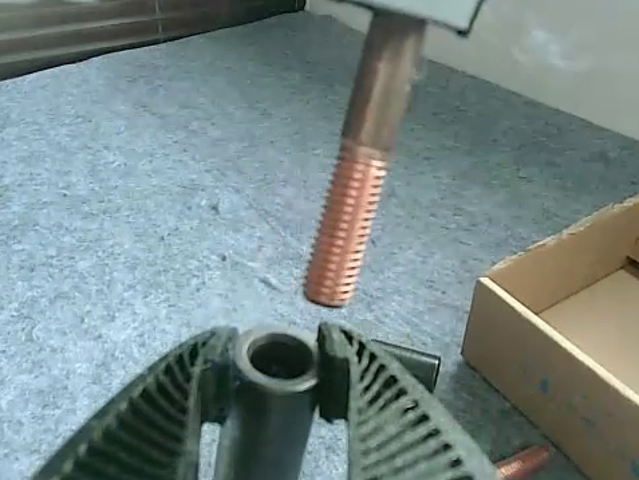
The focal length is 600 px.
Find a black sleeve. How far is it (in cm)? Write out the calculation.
Pixel: (268, 425)
Edge pixels: (225, 419), (310, 433)
Apparent size = √((310 − 225)² + (433 − 419)²) = 86 px
Real size ≈ 1.7 cm
Distance from the camera = focal length × real size ÷ apparent size = 600 × 1.7 ÷ 86 = 11.9 cm
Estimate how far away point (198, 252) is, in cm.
37.0
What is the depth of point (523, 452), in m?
0.250
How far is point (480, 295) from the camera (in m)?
0.269
